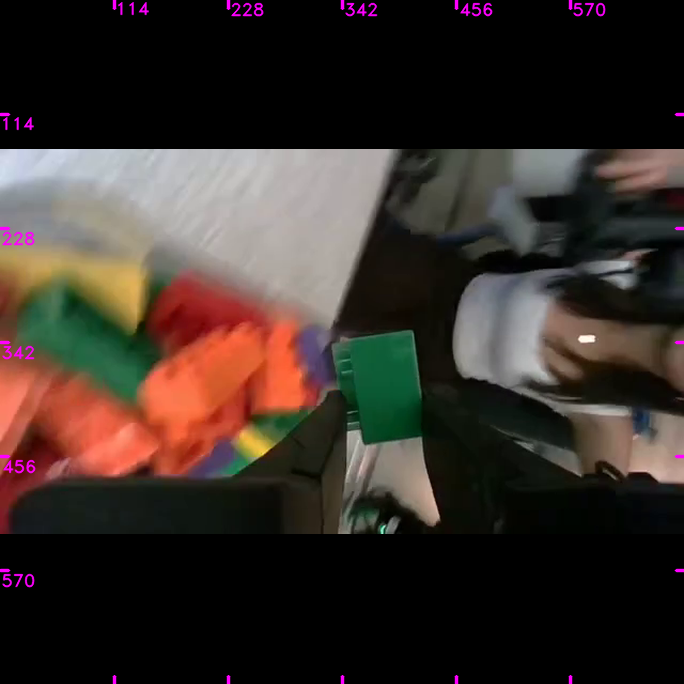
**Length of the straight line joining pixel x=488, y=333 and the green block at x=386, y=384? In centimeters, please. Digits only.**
73.1

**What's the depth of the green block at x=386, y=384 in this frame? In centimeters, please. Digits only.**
10.1

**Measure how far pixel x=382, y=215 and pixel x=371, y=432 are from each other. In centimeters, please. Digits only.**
36.4

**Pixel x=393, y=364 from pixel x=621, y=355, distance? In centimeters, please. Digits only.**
73.3

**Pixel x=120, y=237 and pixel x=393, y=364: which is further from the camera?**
pixel x=120, y=237

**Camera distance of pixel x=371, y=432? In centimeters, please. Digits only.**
10.1

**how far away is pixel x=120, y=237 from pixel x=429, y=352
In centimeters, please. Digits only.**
74.2

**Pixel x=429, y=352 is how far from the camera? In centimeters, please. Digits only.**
86.5

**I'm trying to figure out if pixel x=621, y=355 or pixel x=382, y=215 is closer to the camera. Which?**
pixel x=382, y=215

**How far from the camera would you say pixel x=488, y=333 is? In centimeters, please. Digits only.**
76.3

